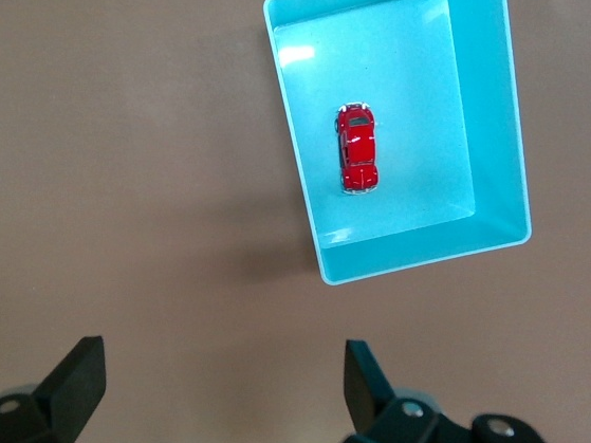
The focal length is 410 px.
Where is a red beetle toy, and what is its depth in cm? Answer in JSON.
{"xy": [354, 123], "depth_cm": 50.2}
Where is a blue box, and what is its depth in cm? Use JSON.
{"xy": [408, 38], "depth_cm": 51.0}
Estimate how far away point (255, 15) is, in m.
0.51
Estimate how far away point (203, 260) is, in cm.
56.9
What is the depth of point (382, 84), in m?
0.52
